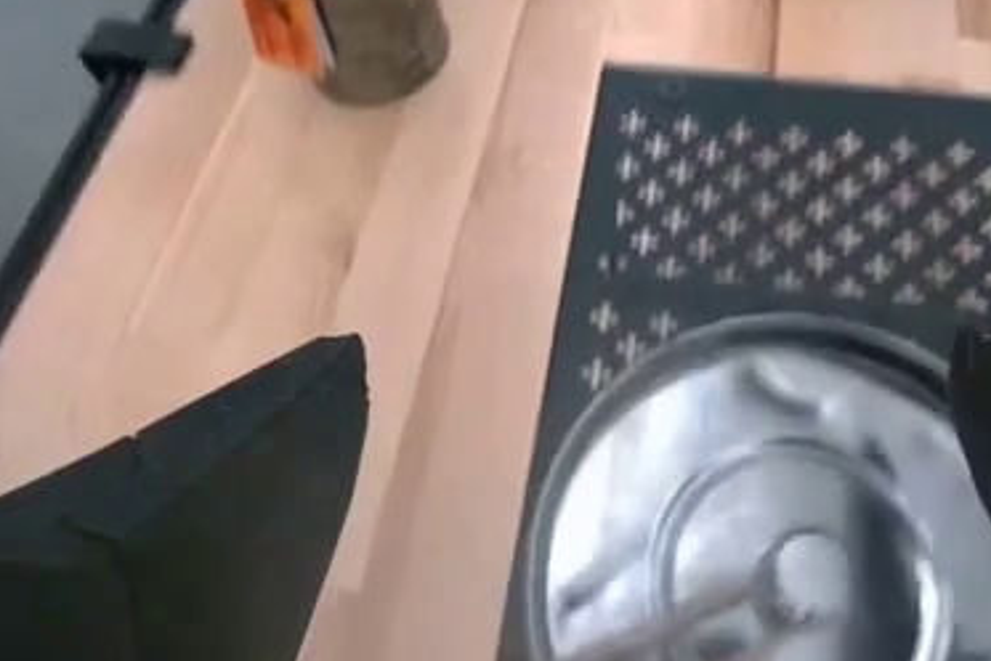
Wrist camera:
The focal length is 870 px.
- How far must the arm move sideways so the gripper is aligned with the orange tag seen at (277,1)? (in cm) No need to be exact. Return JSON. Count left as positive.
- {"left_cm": 15}
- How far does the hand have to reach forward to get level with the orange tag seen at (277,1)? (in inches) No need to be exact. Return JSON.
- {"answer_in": 12}
